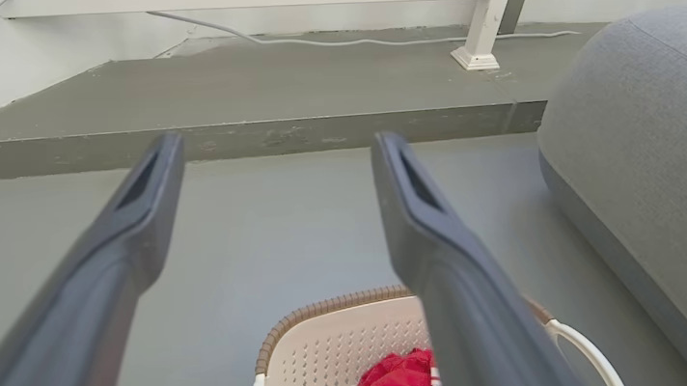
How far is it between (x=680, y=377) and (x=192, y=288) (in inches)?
22.58

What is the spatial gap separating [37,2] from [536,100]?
86.6cm

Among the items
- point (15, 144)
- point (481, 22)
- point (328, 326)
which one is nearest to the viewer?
point (328, 326)

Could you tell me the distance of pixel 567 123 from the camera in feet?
2.204

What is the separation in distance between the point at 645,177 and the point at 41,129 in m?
0.809

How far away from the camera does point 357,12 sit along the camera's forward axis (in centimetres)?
103.9

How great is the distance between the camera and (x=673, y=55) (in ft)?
1.794

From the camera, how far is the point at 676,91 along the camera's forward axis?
534 millimetres

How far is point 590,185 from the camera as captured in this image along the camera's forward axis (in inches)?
25.57

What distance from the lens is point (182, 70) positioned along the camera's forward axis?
849mm

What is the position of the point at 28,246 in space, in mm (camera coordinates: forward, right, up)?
(607, -435, -80)

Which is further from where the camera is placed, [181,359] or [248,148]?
[248,148]

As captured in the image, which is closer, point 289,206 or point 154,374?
point 154,374

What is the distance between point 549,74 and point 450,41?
205 mm

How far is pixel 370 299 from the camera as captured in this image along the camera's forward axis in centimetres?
47.0

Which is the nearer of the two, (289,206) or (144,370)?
(144,370)

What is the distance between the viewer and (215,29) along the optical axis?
0.953 m

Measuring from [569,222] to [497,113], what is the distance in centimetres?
22.2

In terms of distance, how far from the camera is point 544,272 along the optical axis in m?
0.707

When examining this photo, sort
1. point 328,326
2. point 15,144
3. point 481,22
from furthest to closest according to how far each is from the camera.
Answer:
1. point 481,22
2. point 15,144
3. point 328,326

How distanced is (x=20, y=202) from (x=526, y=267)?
29.09 inches

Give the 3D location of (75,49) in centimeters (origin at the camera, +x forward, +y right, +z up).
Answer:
(77.2, -48.7, 25.8)

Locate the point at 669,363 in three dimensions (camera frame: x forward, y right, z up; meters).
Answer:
(0.628, 0.369, -0.192)
